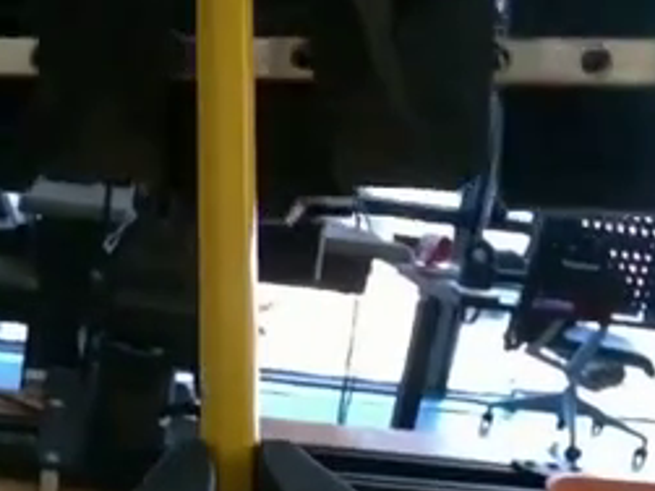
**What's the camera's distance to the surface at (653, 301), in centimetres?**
About 251.8 cm

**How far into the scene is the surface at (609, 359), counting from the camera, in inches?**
About 149.1 in

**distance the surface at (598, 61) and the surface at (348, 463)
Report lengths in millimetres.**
About 504 mm

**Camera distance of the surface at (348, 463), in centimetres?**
About 65.3 cm

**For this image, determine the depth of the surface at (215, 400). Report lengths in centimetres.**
About 10.2 cm

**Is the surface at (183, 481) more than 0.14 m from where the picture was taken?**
Nope

